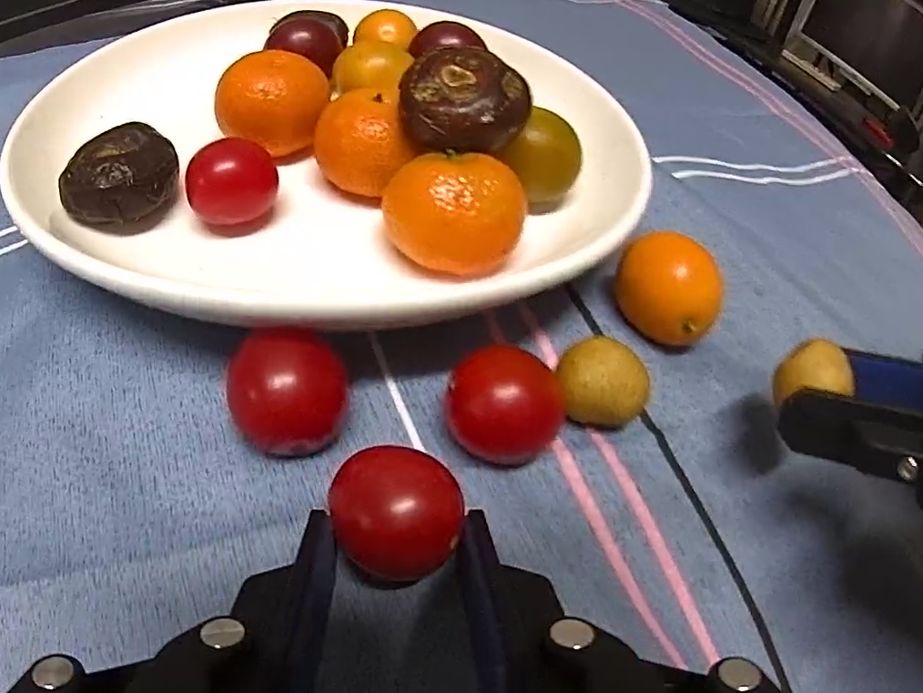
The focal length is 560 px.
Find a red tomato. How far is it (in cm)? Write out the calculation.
Position in the image: (397, 510)
Endpoints: (365, 448), (429, 576)
Span in pixels = √((429 - 365)² + (576 - 448)²) = 143 px
Actual span ≈ 3.0 cm
Distance = focal length · actual span / span in pixels = 560 · 3.0 / 143 = 11.7 cm
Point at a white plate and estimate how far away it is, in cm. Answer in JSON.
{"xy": [111, 246], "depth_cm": 16.4}
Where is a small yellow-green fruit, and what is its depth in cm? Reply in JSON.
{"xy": [602, 379], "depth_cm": 14.3}
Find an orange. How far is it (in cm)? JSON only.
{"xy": [665, 286], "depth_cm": 15.8}
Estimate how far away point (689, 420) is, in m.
0.161
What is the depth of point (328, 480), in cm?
14.0
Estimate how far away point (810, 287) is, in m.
0.211
